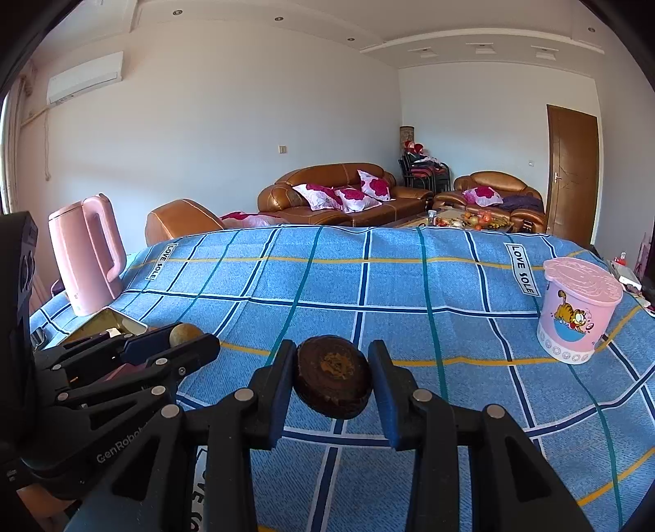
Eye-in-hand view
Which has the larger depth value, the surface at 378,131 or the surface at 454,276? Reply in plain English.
Comparing how far the surface at 378,131 and the surface at 454,276 are from the camera, the farther is the surface at 378,131.
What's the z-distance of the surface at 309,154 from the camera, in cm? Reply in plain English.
The distance between the lens and the surface at 309,154 is 274 cm.
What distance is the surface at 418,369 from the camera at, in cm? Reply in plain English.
The range from the camera to the surface at 418,369 is 20 cm.
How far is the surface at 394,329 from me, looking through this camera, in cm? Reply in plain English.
Along the camera's viewing axis, the surface at 394,329 is 25 cm out.
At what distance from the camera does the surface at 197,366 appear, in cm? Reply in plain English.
The range from the camera to the surface at 197,366 is 12 cm.
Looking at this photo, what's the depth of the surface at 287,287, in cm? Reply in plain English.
Measured from the camera, the surface at 287,287 is 32 cm away.
